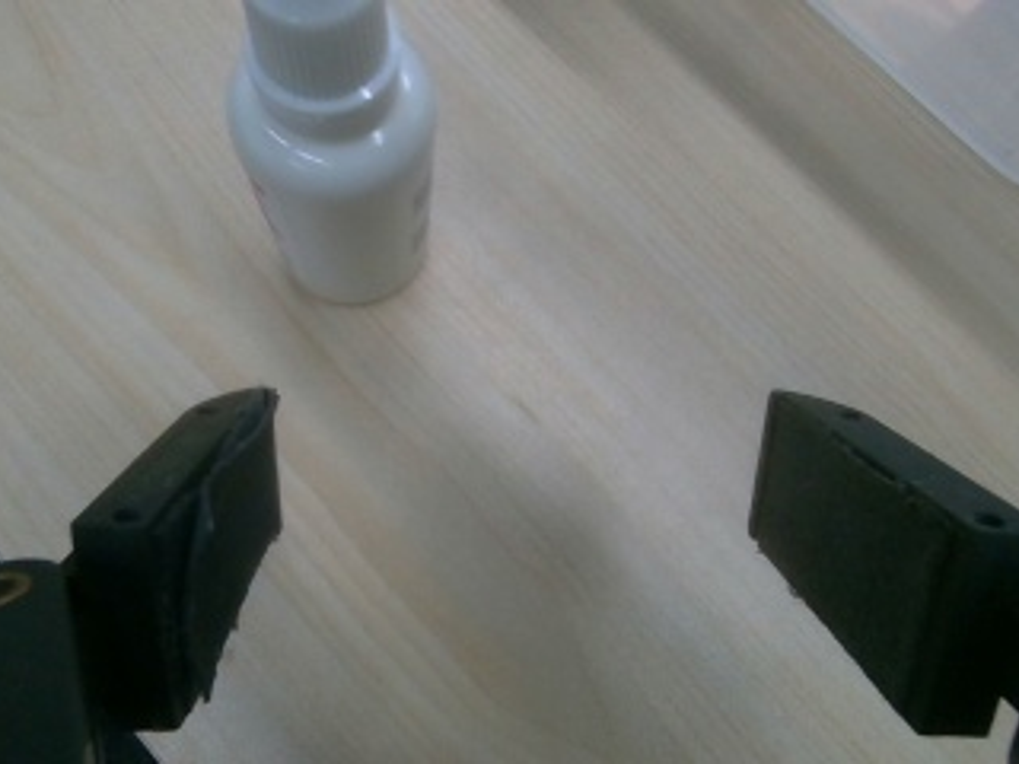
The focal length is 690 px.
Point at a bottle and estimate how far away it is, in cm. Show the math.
Position in the image: (335, 157)
Endpoints: (240, 152), (431, 152)
Apparent span = 431 - 240 = 191 px
Physical span ≈ 2.7 cm
Depth = focal length × physical span / apparent span = 690 × 2.7 / 191 = 9.8 cm
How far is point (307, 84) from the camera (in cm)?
8.4
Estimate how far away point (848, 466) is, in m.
0.079
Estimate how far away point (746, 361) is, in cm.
14.8
